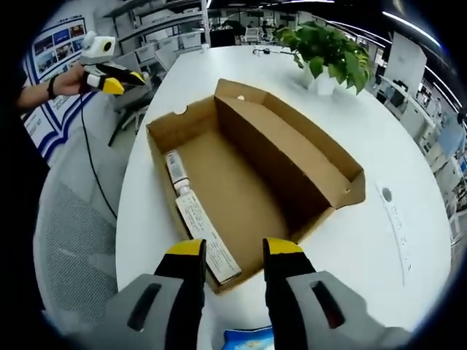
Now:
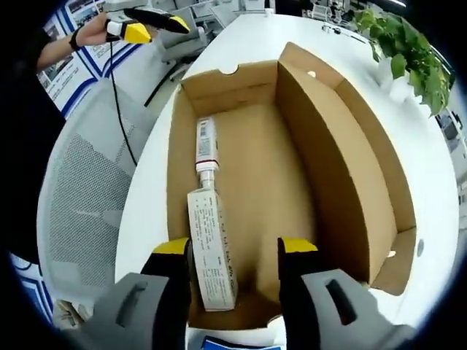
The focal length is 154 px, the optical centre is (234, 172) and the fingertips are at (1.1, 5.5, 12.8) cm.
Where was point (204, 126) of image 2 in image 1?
[171, 157]
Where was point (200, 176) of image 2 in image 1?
[179, 192]
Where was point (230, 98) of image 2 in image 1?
[185, 132]
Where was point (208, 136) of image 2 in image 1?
[177, 163]
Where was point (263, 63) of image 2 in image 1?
[204, 100]
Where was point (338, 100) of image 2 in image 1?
[268, 112]
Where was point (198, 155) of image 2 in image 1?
[173, 177]
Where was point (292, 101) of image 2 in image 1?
[233, 123]
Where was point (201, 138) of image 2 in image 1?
[171, 165]
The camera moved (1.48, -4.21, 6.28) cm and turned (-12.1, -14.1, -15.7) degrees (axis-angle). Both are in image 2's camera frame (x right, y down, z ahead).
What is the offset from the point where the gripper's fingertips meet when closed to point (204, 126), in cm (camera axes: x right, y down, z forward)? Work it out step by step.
In image 1: (171, 157)
Lens distortion: too large to triangulate
Depth by eye ≈ 21.5 cm
Right of the camera ≈ -4.3 cm
Down from the camera ≈ -6.8 cm
Offset = (right, down, depth) - fingertips = (-4.3, -6.8, 21.5) - (1.1, 5.5, 12.8) = (-5.4, -12.3, 8.7) cm
Between the fingers? no
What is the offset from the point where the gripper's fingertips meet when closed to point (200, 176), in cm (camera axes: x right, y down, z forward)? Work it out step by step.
In image 1: (179, 192)
Lens distortion: small
Corrected for the turn = (179, 192) rotated by (12.1, 14.1, 15.7) degrees = (220, 150)
Parallax in y = 150 - 176 = -26 px
Pixels from centre = 150 - 172 = -22 px
Depth = (focal length × move down - pixels from centre × move ahead) / parallax = (154 × (-4.21) - (-22) × 6.28) / (-26) = (-648.34 - (-138.16)) / (-26) = -510.18 / (-26) = 19.6 cm
Right of the camera = (x - centre x) × depth / focal length = (200 - 234) × 19.6 / 154 = -4.3 cm
Down from the camera = (y - centre y) × depth / focal length = (176 - 172) × 19.6 / 154 = 0.5 cm
Offset = (right, down, depth) - fingertips = (-4.3, 0.5, 19.6) - (1.1, 5.5, 12.8) = (-5.4, -5.0, 6.8) cm
Between the fingers? no
